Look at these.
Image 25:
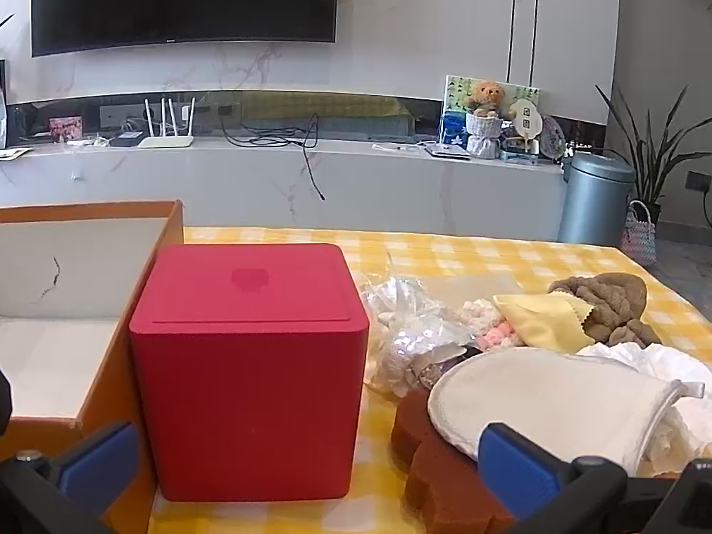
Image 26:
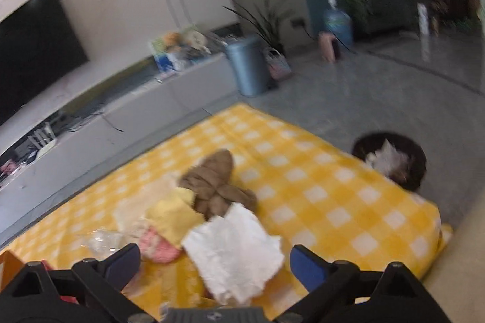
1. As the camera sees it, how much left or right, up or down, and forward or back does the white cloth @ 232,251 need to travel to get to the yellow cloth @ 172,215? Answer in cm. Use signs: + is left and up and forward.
(8.1, 2.9, 8.7)
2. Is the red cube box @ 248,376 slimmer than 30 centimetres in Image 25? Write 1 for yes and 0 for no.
1
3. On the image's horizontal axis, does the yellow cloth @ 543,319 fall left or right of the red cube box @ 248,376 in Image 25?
right
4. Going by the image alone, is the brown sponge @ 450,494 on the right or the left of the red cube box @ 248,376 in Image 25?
right
